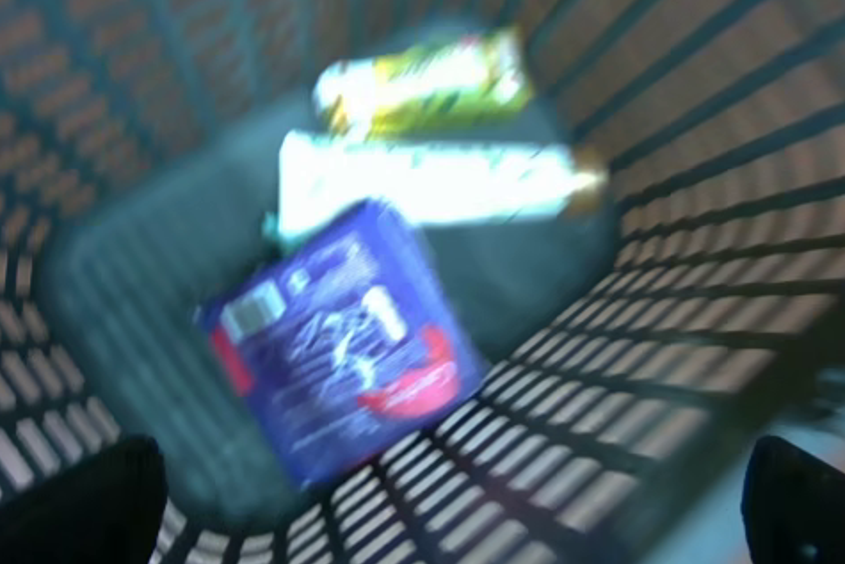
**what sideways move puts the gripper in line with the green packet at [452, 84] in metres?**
0.004m right or so.

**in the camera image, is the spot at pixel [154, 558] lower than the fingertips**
Yes.

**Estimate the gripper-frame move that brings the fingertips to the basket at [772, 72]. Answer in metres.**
Measured from the fingertips in the gripper's own frame, the basket at [772, 72] lies 0.163m right, 0.033m up and 0.229m forward.

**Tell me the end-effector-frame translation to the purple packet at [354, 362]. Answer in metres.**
The gripper should go 0.048m left, 0.111m down and 0.184m forward.

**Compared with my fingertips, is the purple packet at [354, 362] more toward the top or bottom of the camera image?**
The purple packet at [354, 362] is nearer the top of the camera image than the fingertips.

